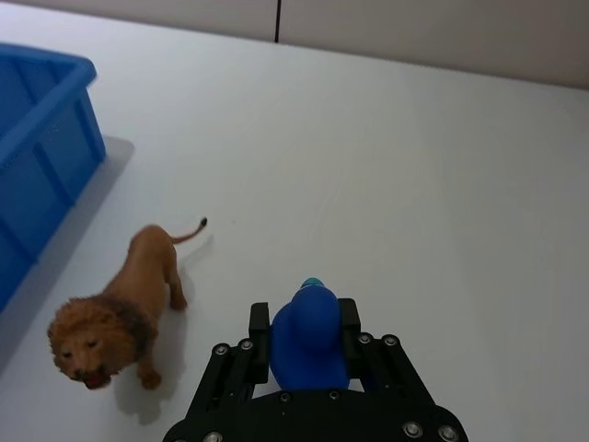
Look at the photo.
Say whether the point at (110, 235) sits closer to the lens than the brown lion doll at (116, 318) does.
Options: Yes | No
-> No
Say whether the point at (116, 351) sits closer to the lens than the blue doll at (308, 349) does.
Options: Yes | No
-> Yes
Say whether the point at (50, 424) sits closer to the lens than the point at (355, 203) does.
Options: Yes | No
-> Yes
Say whether the point at (500, 191) sits closer to the lens than the point at (428, 361) does.
Options: Yes | No
-> No
In this picture, how far from the camera is the point at (362, 122)?
Options: 71.1 centimeters | 36.0 centimeters
-> 36.0 centimeters
Measure the straight-line distance from the brown lion doll at (116, 318) to the blue doll at (308, 349).
Options: 16.3 centimeters | 7.7 centimeters
-> 7.7 centimeters
How far is the point at (428, 361) away from the point at (110, 235)?
Options: 12.8 centimeters | 21.4 centimeters
-> 21.4 centimeters
